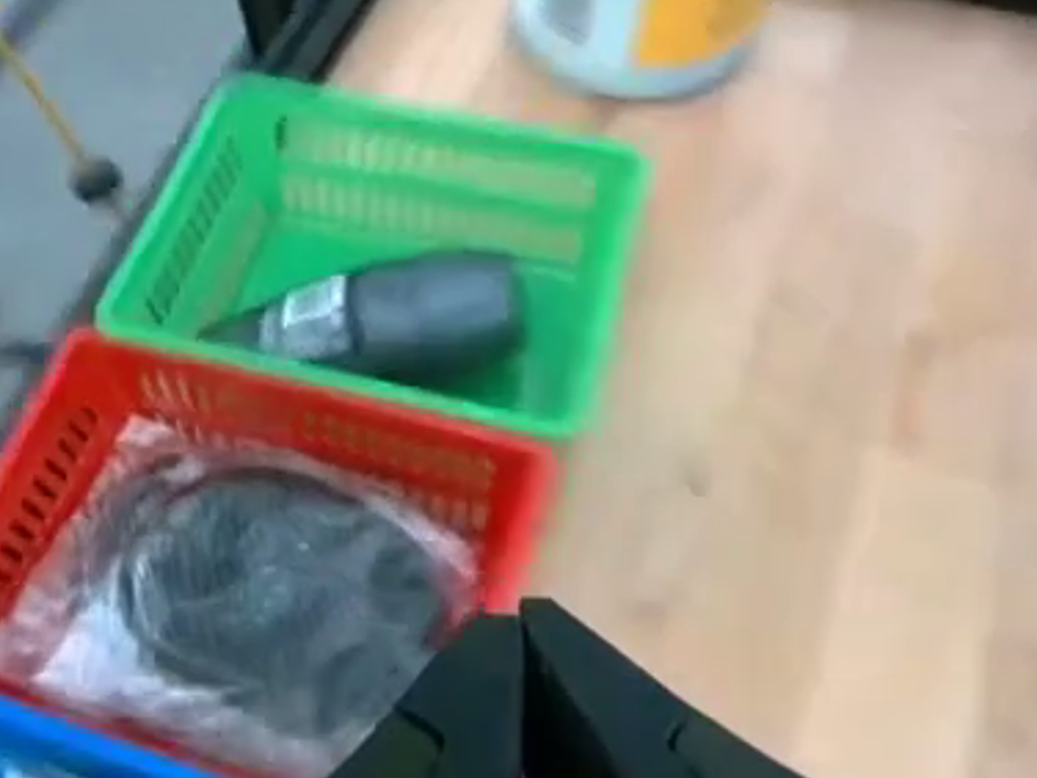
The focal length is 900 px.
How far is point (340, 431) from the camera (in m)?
0.26
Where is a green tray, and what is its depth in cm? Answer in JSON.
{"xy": [362, 158], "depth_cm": 31.9}
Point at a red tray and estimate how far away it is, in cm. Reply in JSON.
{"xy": [75, 464], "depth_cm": 27.1}
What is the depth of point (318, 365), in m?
0.29
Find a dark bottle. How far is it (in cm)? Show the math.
Location: (395, 318)
Endpoints: (241, 320), (519, 320)
Apparent span = 519 - 241 = 278 px
Physical span ~ 9.2 cm
Depth = focal length * physical span / apparent span = 900 * 9.2 / 278 = 29.8 cm
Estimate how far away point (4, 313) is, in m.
1.29
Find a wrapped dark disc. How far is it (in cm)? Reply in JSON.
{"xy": [260, 558], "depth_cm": 24.2}
